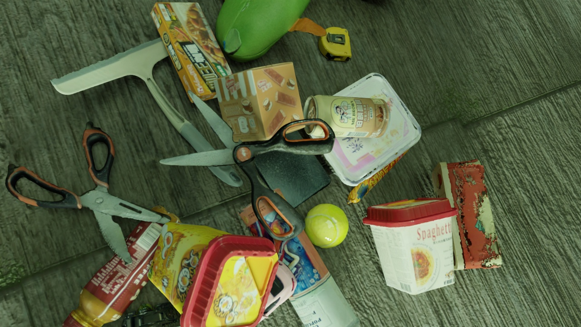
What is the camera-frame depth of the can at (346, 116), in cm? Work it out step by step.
Opposite edges: (304, 115), (389, 115)
Actual size across the line of sight ≈ 12.3 cm
Size in pixels = 389 − 304 = 85 px
Focal length ≈ 420 px
Distance from the camera = focal length × actual size / size in pixels = 420 × 12.3 / 85 = 60.8 cm
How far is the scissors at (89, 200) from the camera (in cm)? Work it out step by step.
Opposite edges: (20, 165), (129, 264)
Actual size across the line of sight ≈ 18.6 cm
Size in pixels = √((129 − 20)² + (264 − 165)²) = 147 px
Distance from the camera = focal length × actual size / size in pixels = 420 × 18.6 / 147 = 53.1 cm
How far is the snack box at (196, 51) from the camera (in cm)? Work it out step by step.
Opposite edges: (169, 2), (214, 98)
Actual size across the line of sight ≈ 15.8 cm
Size in pixels = √((214 − 169)² + (98 − 2)²) = 106 px
Distance from the camera = focal length × actual size / size in pixels = 420 × 15.8 / 106 = 62.6 cm
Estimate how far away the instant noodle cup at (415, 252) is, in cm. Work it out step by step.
Opposite edges: (411, 199), (410, 294)
Actual size across the line of sight ≈ 14.3 cm
Size in pixels = √((411 − 410)² + (294 − 199)²) = 95 px
Distance from the camera = focal length × actual size / size in pixels = 420 × 14.3 / 95 = 63.2 cm
